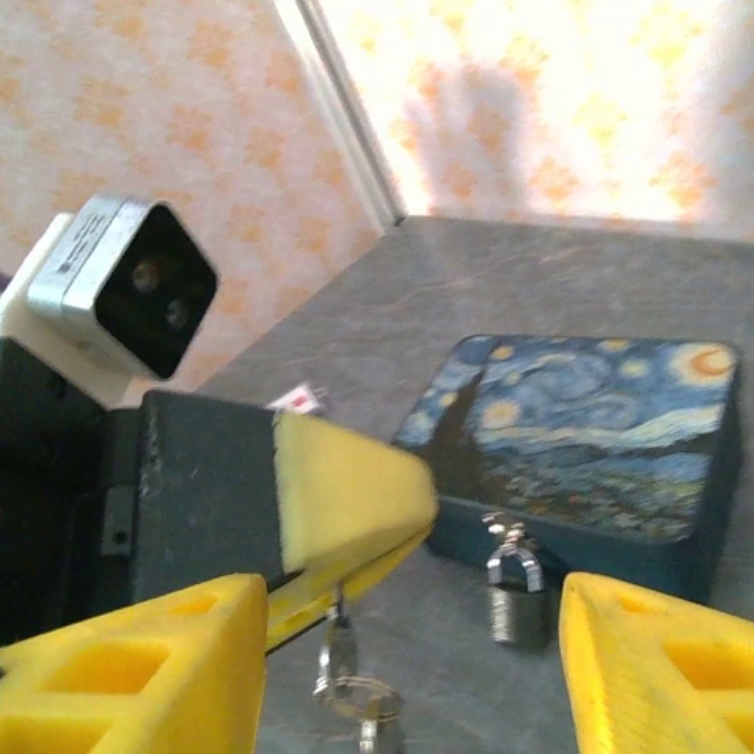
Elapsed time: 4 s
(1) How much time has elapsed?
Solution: 4 s
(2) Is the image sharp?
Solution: No, it is somewhat blurry, and part of the wall is overexposed.
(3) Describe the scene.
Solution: A black robot arm with yellow fingertips grips a small metal object with a ring hanging below it, over a grey surface. A small padlock stands beside a dark box with a swirling night-sky painting on its lid. Behind are walls with an orange floral pattern, and another pair of yellow fingers frames the bottom of the view.
(4) gripper axis vs the point at pixel (335,641): inside 2 cm?
Solution: no
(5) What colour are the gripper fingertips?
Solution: Yellow
